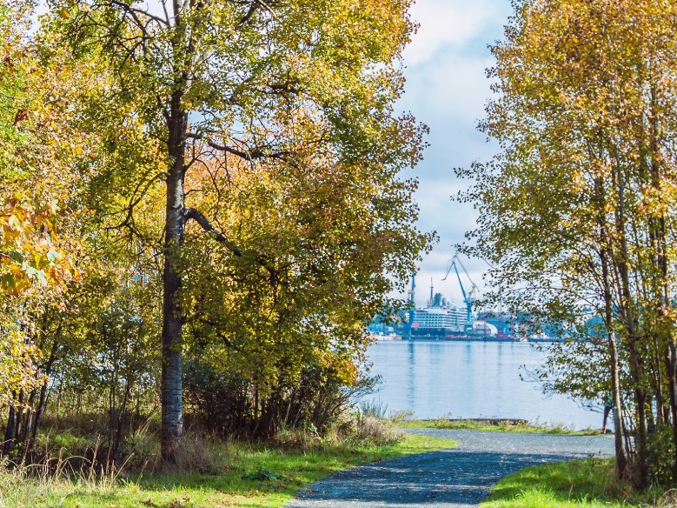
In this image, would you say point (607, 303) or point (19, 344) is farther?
point (607, 303)

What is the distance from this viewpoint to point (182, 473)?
2122 cm

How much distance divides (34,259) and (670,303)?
684 inches

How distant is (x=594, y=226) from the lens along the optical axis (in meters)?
21.7

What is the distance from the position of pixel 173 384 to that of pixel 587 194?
30.1 feet

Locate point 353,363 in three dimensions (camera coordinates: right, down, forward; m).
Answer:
(0.26, 2.53, 25.42)

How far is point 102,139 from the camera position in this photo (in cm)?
2118

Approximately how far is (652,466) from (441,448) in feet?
44.4

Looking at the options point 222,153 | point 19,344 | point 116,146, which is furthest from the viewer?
point 222,153

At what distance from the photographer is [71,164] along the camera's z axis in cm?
2078

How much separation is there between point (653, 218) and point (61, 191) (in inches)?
445

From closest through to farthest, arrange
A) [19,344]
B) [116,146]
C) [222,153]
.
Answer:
[19,344] → [116,146] → [222,153]

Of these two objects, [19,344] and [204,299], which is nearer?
[19,344]

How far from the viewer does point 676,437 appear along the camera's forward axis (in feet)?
74.0

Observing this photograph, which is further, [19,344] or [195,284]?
[195,284]

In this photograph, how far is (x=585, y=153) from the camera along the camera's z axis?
21.5m

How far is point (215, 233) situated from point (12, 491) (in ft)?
26.2

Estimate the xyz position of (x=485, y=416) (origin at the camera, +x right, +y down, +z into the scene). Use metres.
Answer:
(8.08, 9.15, 63.38)

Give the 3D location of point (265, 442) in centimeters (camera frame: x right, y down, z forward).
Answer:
(-220, 544, 3127)

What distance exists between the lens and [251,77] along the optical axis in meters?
20.9

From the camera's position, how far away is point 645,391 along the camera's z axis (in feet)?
73.2

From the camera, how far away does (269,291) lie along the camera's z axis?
22.4 m

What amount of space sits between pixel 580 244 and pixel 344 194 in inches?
197
